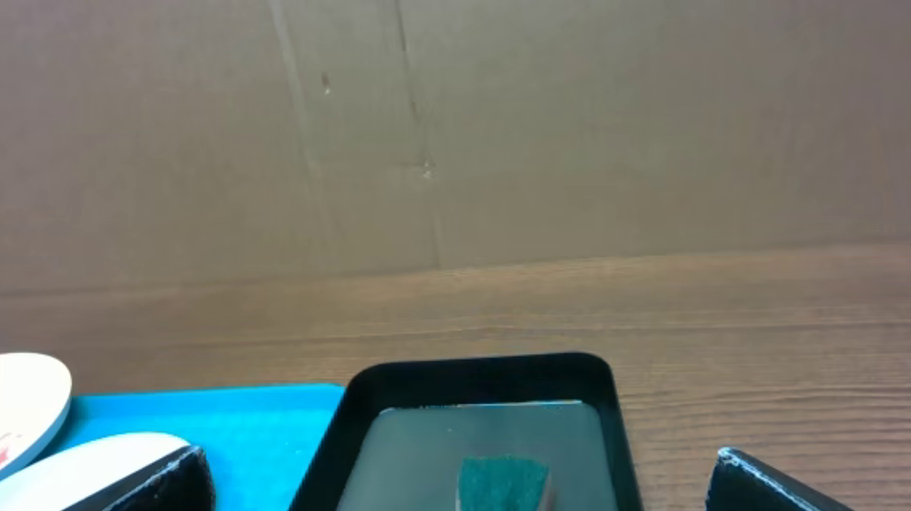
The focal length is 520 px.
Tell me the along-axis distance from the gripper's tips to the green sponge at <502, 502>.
Around 0.134 metres

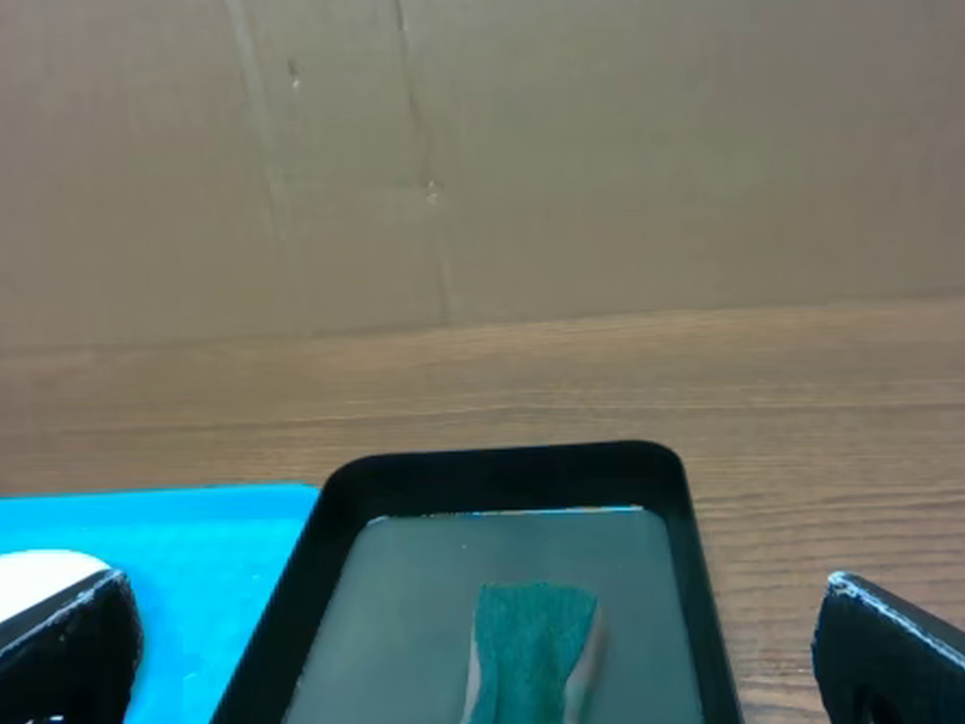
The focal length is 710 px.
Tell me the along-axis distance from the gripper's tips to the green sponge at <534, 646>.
Around 0.133 metres

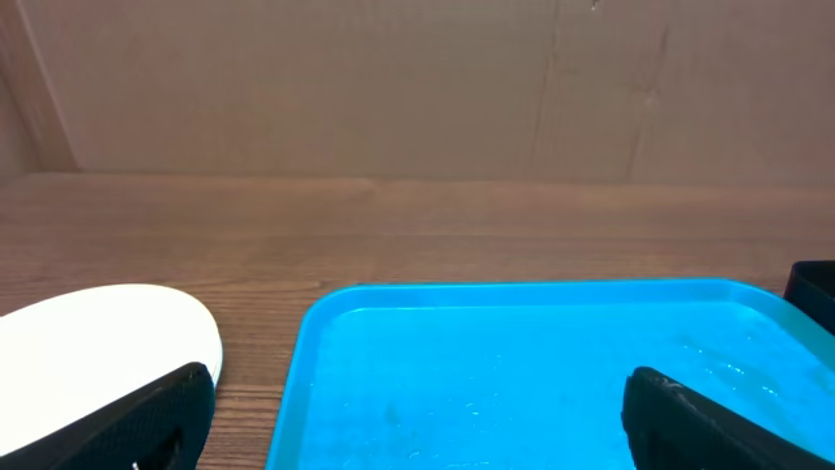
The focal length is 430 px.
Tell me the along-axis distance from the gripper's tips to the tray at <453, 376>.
Around 0.156 metres

